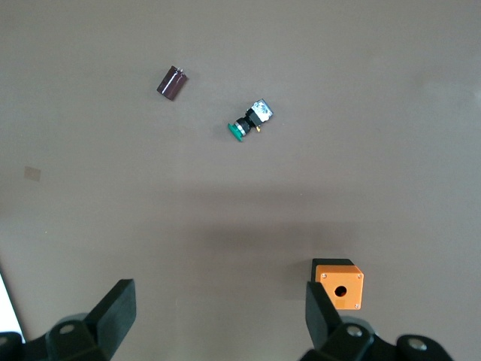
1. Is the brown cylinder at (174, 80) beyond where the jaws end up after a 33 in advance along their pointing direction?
no
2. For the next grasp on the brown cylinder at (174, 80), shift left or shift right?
left
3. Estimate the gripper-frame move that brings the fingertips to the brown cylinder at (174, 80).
left 4.0 in, up 7.6 in, forward 14.3 in
